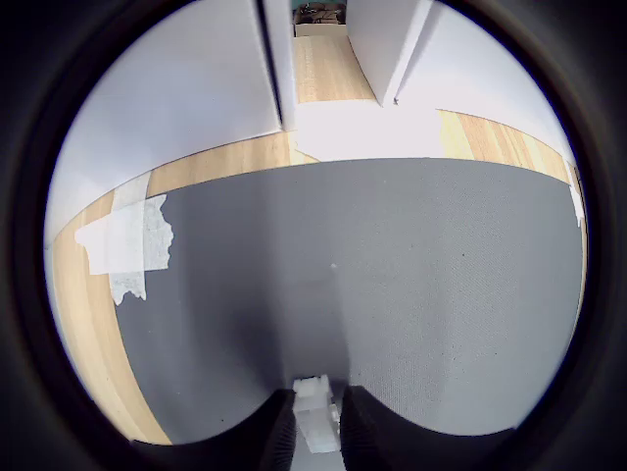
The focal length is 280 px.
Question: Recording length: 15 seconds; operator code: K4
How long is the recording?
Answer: The recording is 15 seconds long.

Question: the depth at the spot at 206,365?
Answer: Roughly 8.7 centimetres.

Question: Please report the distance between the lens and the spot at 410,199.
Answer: The spot at 410,199 sits about 9.4 centimetres away.

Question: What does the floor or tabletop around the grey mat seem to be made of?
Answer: light wood

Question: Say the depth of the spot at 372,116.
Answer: It's 9.9 centimetres away.

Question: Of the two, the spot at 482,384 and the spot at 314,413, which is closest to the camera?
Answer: It's the spot at 314,413.

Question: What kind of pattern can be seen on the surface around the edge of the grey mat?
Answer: wood grain with plank lines

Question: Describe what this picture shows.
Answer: A round wide-angle view shows dark gripper fingers at a small white object over a grey mat, which has white tape at its edges and lies on a light wooden surface with white panels behind.

